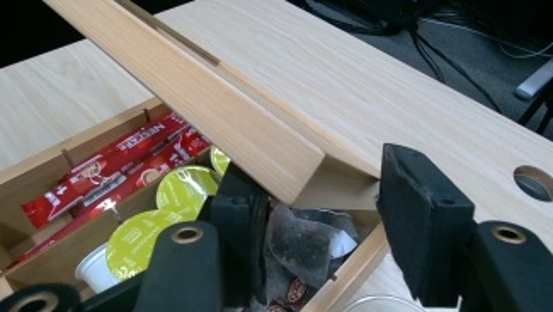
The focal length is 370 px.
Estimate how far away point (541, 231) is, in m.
0.361
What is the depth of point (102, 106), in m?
0.418
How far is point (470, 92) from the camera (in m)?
1.568
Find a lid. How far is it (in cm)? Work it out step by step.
Location: (131, 244)
Edges: (112, 273), (158, 210)
Span in pixels = √((158 - 112)² + (273 - 210)²) = 78 px
True span ≈ 4.6 cm
Depth = focal length · true span / span in pixels = 370 · 4.6 / 78 = 21.8 cm
